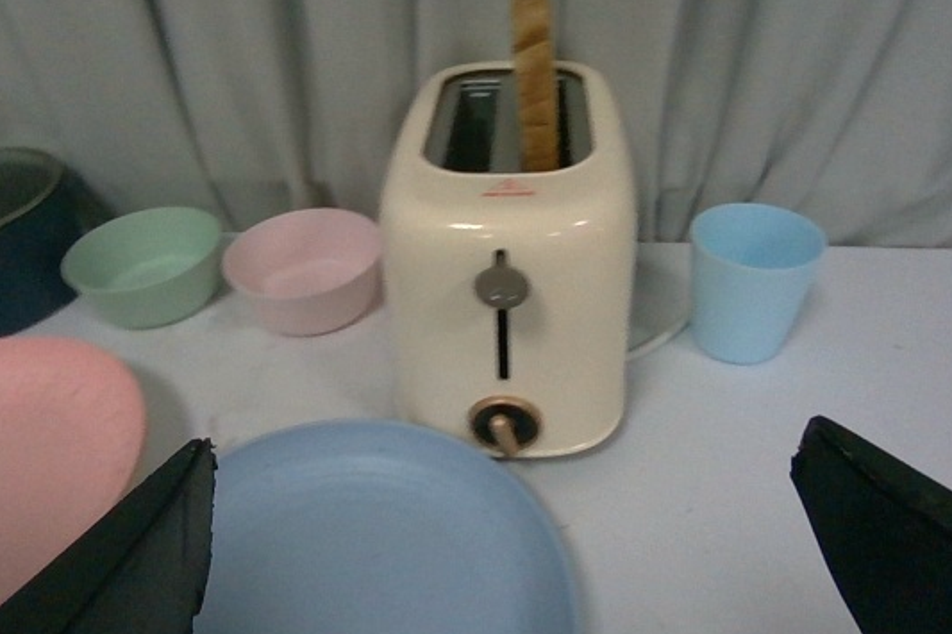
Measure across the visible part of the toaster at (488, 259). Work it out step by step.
Physical size ≈ 12.1 cm
Endpoints: (383, 259), (633, 259)
Size in the image = 633 − 383 = 250 px
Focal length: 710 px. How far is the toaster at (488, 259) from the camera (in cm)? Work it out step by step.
Depth = focal length × physical size ÷ size in the image = 710 × 12.1 ÷ 250 = 34.4 cm
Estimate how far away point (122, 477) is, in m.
0.392
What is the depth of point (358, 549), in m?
0.366
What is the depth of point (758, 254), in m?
0.462
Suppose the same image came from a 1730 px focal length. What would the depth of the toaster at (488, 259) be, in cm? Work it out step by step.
Depth = focal length × physical size ÷ size in the image = 1730 × 12.1 ÷ 250 = 83.7 cm
